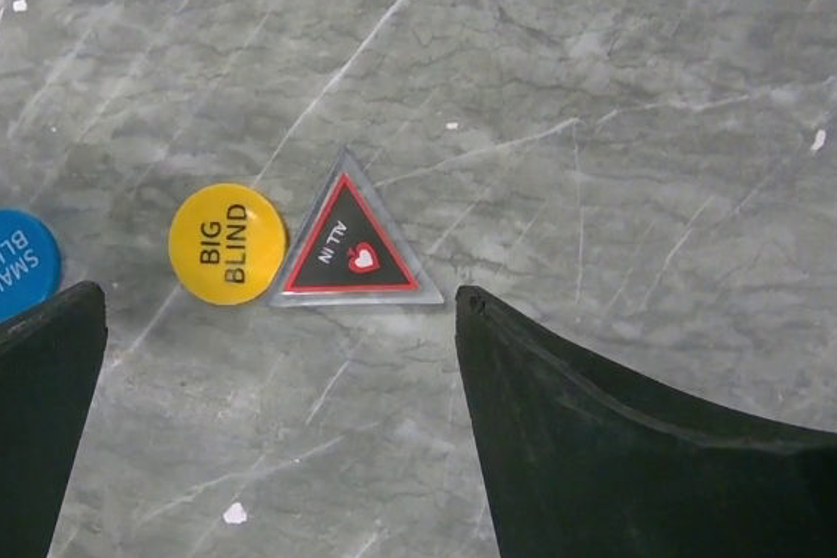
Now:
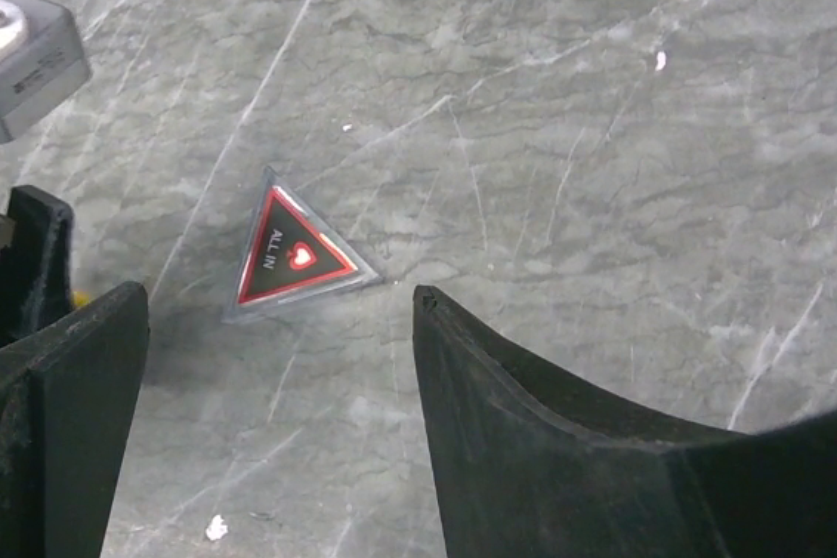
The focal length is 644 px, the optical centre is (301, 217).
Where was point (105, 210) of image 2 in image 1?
[148, 152]
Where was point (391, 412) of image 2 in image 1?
[439, 441]
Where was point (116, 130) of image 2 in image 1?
[172, 58]
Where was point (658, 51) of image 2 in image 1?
[820, 128]
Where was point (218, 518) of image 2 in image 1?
[237, 505]
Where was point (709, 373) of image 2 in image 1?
hidden
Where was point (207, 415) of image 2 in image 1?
[241, 402]
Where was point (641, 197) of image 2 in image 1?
[753, 284]
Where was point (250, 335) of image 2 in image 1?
[301, 330]
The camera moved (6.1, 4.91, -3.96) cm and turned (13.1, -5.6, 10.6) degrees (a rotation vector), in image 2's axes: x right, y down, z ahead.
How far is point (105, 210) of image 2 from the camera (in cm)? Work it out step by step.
Match in image 1: (148, 152)
Lens distortion: small
With the camera's turn undone = (148, 152) rotated by (-13.1, 5.6, -10.6) degrees = (217, 322)
Parallax in x = 217 − 105 = 112 px
Pixels from centre = 217 − 301 = -84 px
Depth = (focal length × move right − pixels from centre × move ahead) / parallax = (644 × 6.1 − (-84) × (-3.96)) / 112 = (3928.4 − 332.64) / 112 = 3595.76 / 112 = 32.1 cm
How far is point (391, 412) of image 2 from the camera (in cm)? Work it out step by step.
Match in image 1: (439, 441)
Lens distortion: small
With the camera's turn undone = (439, 441) rotated by (-13.1, 5.6, -10.6) degrees = (586, 592)
Parallax in x = 586 − 391 = 195 px
Pixels from centre = 586 − 301 = 285 px
Depth = (focal length × move right − pixels from centre × move ahead) / parallax = (644 × 6.1 − 285 × (-3.96)) / 195 = (3928.4 − (-1128.6)) / 195 = 5057 / 195 = 25.9 cm
